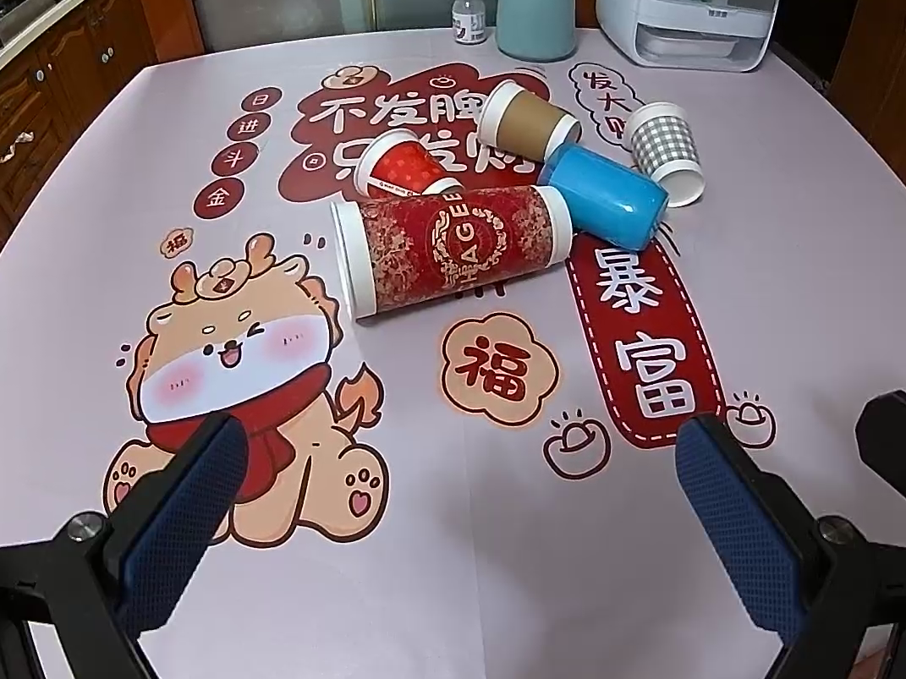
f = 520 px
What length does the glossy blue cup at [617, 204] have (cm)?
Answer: about 10.5 cm
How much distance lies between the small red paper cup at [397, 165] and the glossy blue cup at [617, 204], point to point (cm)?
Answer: about 18.5 cm
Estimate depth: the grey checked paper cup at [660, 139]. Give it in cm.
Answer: about 45.8 cm
